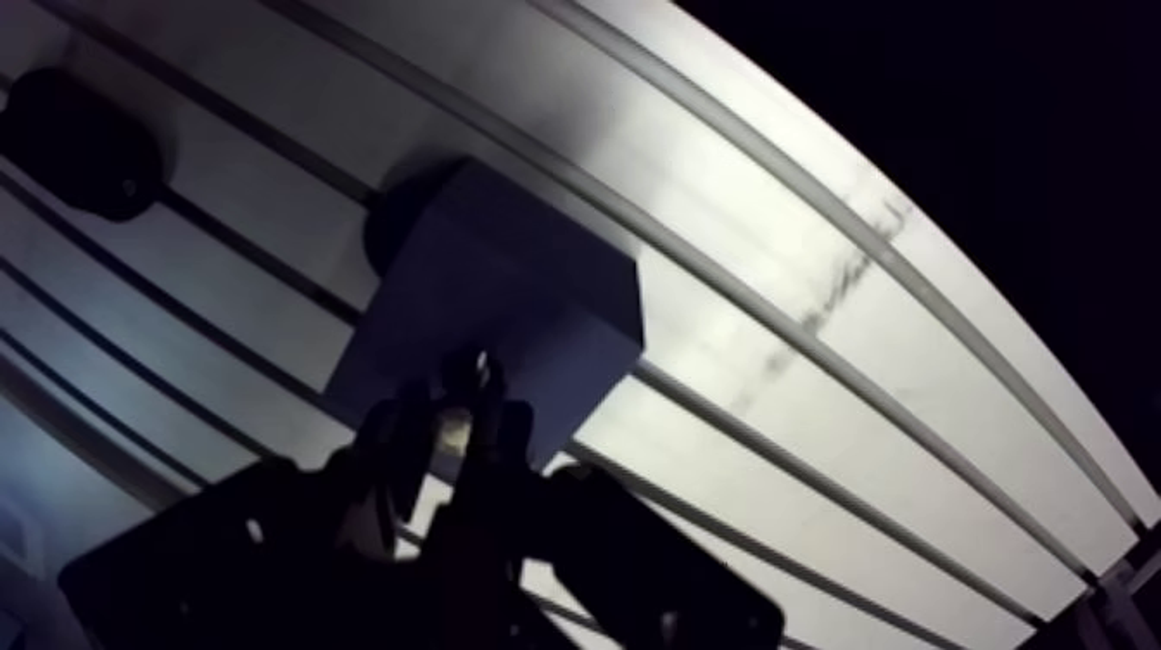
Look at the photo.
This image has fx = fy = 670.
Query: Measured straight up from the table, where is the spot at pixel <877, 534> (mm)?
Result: about 0 mm
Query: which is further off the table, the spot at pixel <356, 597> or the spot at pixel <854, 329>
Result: the spot at pixel <356, 597>
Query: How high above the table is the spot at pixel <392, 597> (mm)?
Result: about 178 mm
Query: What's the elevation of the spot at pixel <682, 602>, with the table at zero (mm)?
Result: about 170 mm
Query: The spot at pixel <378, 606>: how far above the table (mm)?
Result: about 181 mm
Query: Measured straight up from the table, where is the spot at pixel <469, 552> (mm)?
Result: about 166 mm
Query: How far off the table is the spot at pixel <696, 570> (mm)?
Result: about 163 mm
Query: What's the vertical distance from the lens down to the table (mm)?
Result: about 239 mm
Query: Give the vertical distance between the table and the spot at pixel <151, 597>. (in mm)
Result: about 181 mm
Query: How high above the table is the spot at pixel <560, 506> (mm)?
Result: about 142 mm
